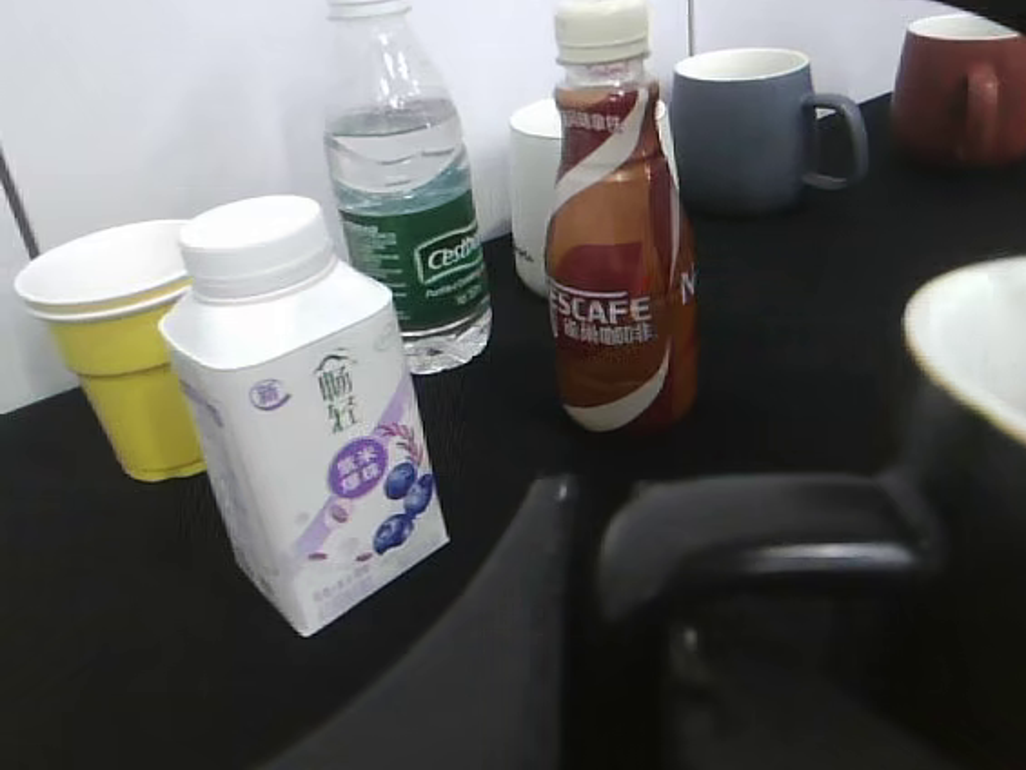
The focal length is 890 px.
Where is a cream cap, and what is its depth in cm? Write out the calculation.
Pixel: (603, 29)
Opposite edges: (556, 36), (649, 23)
Apparent size = √((649 − 556)² + (36 − 23)²) = 94 px
Physical size ≈ 3.1 cm
Distance = focal length × physical size ÷ apparent size = 890 × 3.1 ÷ 94 = 29.4 cm
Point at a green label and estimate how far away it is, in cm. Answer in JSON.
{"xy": [422, 262], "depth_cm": 37.4}
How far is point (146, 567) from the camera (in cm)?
29.6
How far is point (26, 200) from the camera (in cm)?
38.2
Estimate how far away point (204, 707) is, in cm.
24.4
